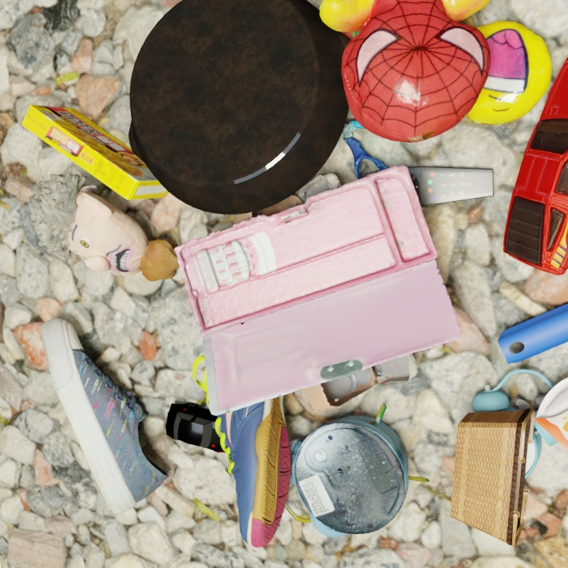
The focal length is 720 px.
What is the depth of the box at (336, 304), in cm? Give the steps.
Edge pixels: (199, 326), (435, 250)
True size parallel to the image plane ≈ 22.5 cm
Size in pixels = √((435 − 199)² + (326 − 250)²) = 248 px
Distance from the camera = focal length × true size / size in pixels = 720 × 22.5 / 248 = 65.3 cm
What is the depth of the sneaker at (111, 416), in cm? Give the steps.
Edge pixels: (52, 318), (133, 508)
True size parallel to the image plane ≈ 23.8 cm
Size in pixels = √((133 − 52)² + (508 − 318)²) = 207 px
Distance from the camera = focal length × true size / size in pixels = 720 × 23.8 / 207 = 82.8 cm
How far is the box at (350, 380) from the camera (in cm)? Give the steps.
Edge pixels: (292, 196), (373, 386)
True size parallel to the image plane ≈ 20.4 cm
Size in pixels = √((373 − 292)² + (386 − 196)²) = 207 px
Distance from the camera = focal length × true size / size in pixels = 720 × 20.4 / 207 = 71.0 cm
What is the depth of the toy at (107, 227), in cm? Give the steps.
Edge pixels: (38, 185), (159, 280)
True size parallel to the image plane ≈ 16.7 cm
Size in pixels = √((159 − 38)² + (280 − 185)²) = 154 px
Distance from the camera = focal length × true size / size in pixels = 720 × 16.7 / 154 = 78.1 cm
